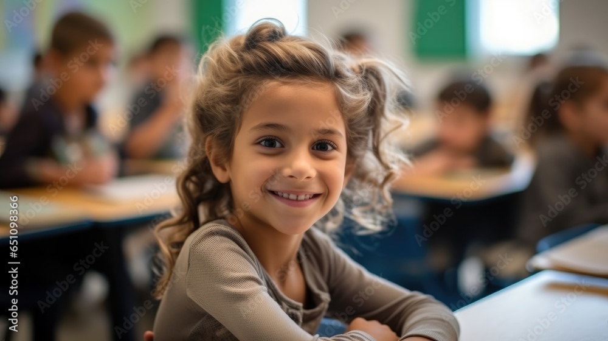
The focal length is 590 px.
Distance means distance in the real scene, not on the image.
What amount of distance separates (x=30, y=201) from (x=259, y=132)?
1.47 metres

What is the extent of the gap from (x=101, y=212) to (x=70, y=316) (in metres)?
1.22

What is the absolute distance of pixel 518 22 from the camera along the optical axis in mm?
6133

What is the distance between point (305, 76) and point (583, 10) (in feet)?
17.3

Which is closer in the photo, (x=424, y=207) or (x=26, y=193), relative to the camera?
(x=26, y=193)

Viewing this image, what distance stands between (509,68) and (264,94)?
19.1 ft

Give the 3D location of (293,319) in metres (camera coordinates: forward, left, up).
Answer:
(1.03, 0.02, -0.26)

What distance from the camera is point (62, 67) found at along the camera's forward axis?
8.63ft

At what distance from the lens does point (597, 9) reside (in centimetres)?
532

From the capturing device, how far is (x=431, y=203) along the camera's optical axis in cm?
272

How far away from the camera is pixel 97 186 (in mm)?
2438

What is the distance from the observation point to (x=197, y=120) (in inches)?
44.7

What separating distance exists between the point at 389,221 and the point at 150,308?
1277 millimetres

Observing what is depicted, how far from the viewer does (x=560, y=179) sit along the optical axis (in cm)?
246

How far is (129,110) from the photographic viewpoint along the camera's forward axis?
388 cm

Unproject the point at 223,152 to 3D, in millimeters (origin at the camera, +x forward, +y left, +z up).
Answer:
(1061, 145, 32)

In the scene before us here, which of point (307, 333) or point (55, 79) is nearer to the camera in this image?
point (307, 333)

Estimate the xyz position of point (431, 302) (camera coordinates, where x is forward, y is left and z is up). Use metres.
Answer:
(1.13, -0.25, -0.25)

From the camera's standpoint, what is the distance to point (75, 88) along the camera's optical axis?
267 centimetres

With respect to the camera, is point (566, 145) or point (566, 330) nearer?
point (566, 330)

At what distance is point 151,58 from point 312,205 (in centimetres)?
349

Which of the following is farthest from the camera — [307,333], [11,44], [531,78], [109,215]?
[11,44]

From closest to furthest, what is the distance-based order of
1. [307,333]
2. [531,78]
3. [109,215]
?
[307,333]
[109,215]
[531,78]
